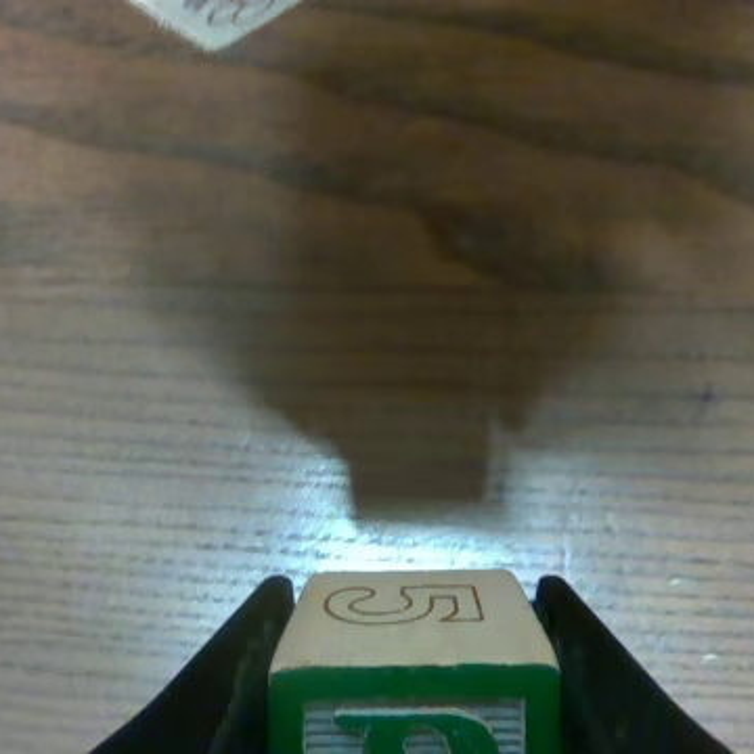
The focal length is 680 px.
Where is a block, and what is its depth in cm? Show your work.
Location: (413, 671)
Opposite edges: (273, 662), (556, 662)
Apparent span = 556 - 273 = 283 px
Physical span ≈ 3.0 cm
Distance from the camera = focal length · physical span / apparent span = 680 · 3.0 / 283 = 7.2 cm
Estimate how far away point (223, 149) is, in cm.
10.6
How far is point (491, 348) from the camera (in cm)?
11.4
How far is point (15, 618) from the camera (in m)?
0.13
